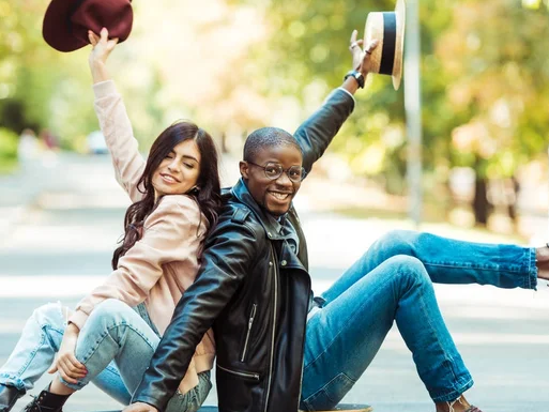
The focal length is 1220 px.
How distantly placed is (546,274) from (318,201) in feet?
102

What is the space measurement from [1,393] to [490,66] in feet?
69.8

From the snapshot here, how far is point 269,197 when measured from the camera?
4656mm

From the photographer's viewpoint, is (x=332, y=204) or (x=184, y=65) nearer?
(x=332, y=204)

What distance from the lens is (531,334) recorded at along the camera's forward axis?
10.3 m

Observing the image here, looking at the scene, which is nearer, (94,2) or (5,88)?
(94,2)

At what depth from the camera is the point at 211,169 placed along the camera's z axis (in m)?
4.90

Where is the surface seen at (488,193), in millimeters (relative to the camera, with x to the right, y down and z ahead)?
(6644, -399, 37995)

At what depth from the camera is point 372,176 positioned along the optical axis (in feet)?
152

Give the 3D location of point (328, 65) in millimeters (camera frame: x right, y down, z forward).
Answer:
(1388, -3637, 31735)

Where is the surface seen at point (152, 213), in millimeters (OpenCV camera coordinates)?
(-471, 29, 4725)

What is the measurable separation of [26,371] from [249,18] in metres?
38.1

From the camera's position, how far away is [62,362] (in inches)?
176

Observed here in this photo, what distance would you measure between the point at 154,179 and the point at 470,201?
1510 inches

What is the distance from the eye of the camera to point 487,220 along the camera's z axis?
35212mm

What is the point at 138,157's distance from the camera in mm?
5329

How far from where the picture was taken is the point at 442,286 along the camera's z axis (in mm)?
14580

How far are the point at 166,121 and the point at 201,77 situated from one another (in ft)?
98.3

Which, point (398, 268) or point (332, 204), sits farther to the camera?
point (332, 204)

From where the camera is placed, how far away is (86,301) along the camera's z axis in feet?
15.0

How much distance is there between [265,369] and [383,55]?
7.20ft

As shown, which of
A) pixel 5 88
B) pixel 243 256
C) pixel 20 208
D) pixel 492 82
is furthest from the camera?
pixel 5 88

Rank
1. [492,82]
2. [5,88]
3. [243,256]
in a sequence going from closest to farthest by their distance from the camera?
[243,256]
[492,82]
[5,88]
